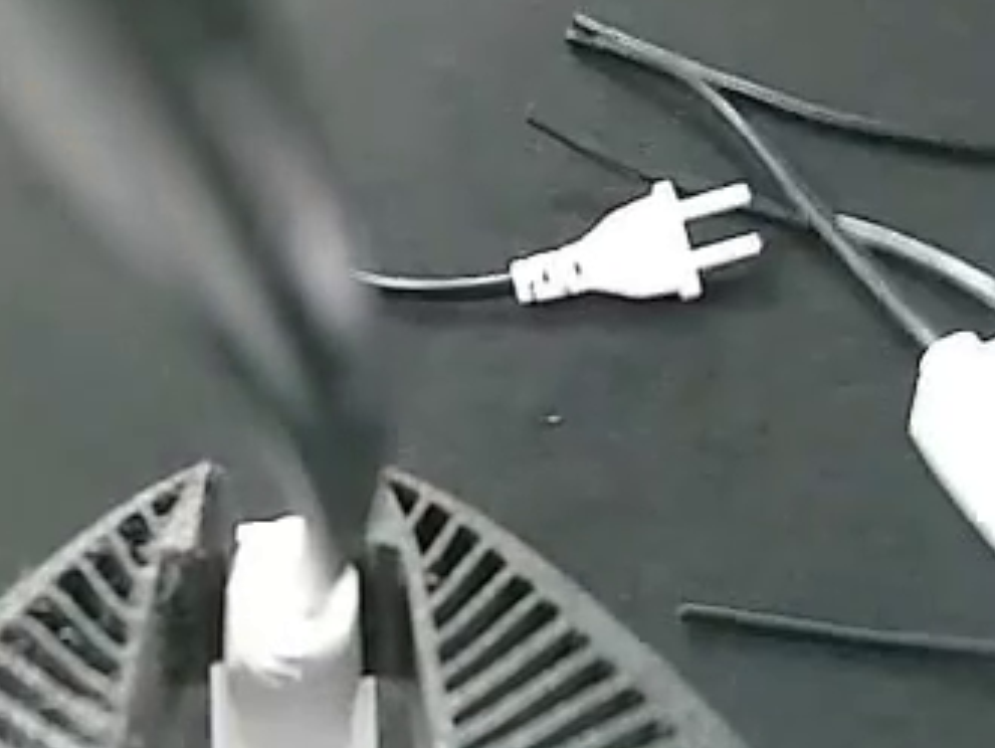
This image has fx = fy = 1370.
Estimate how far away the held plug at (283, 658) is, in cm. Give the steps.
True size: about 1.3 cm
Edge pixels: (218, 662), (362, 654)
Apparent size = sqrt((362 - 218)^2 + (662 - 654)^2) = 144 px
Depth = focal length * true size / apparent size = 1370 * 1.3 / 144 = 12.4 cm
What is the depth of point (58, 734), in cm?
9.3
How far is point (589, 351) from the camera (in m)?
0.291
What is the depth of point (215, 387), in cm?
30.6
